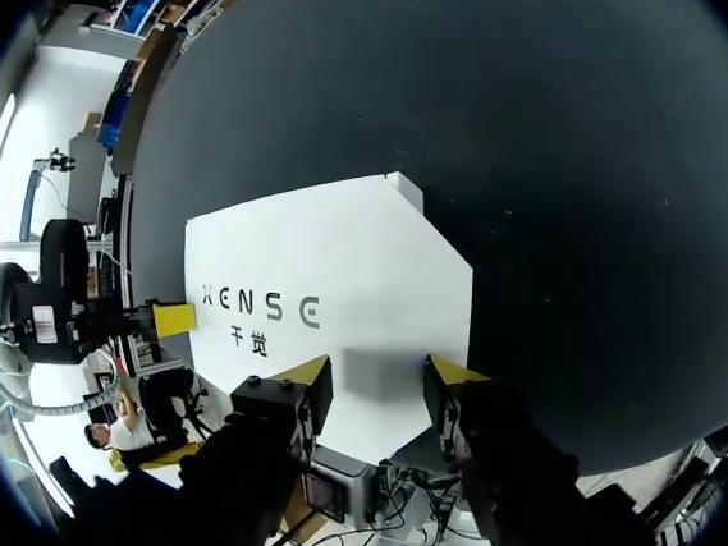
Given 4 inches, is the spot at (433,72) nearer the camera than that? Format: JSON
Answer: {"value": false}
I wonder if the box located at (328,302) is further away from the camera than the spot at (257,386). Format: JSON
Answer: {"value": true}
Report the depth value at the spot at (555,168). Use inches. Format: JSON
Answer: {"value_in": 4.0}
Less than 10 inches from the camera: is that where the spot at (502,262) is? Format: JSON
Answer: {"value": true}
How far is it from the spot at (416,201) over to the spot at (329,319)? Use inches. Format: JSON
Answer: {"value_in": 2.8}
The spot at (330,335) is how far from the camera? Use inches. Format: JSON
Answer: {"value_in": 4.9}
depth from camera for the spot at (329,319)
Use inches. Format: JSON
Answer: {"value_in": 4.9}
